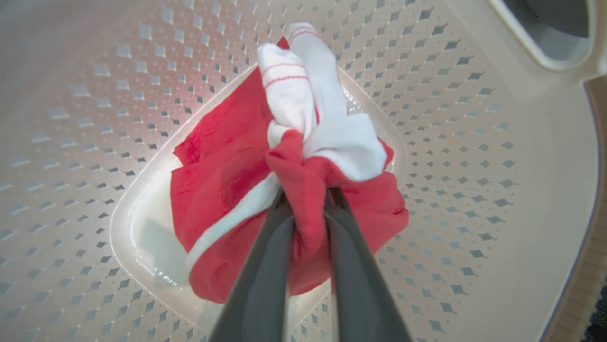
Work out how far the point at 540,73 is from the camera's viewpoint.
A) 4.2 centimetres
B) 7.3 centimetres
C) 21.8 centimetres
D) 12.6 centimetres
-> D
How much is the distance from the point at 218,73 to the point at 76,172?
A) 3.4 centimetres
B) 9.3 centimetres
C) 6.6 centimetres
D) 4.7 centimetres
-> B
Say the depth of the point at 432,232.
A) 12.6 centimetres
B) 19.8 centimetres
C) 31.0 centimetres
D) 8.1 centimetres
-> B
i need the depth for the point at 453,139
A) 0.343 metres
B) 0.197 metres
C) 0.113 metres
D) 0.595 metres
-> B
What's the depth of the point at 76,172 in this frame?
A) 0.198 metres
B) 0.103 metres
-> B
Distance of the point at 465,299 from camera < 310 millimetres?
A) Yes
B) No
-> A
